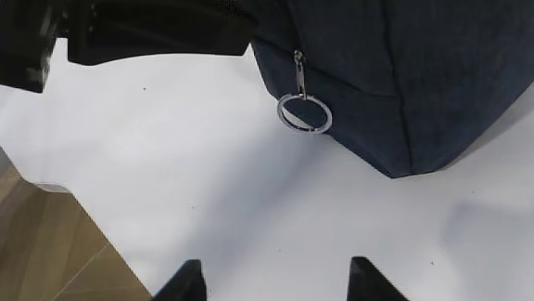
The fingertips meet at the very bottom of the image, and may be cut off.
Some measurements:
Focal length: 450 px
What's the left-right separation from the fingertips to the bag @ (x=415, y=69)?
5.7 centimeters right
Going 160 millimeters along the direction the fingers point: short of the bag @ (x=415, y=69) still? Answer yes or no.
no
